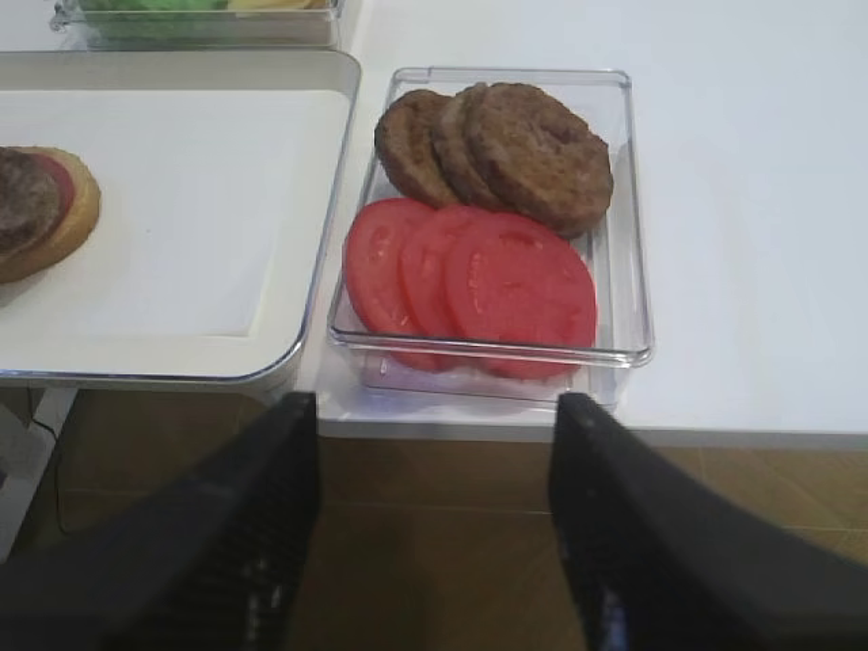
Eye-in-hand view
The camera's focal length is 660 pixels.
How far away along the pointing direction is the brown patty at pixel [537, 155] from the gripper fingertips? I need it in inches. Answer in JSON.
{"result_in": 9.4}
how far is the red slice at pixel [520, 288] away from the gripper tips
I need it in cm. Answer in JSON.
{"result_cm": 19.4}
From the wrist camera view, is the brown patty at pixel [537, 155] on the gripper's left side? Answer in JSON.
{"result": false}
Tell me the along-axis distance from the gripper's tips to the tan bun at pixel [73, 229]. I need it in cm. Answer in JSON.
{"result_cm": 25.0}
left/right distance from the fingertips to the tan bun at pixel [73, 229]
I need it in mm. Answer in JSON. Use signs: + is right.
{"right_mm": -196}
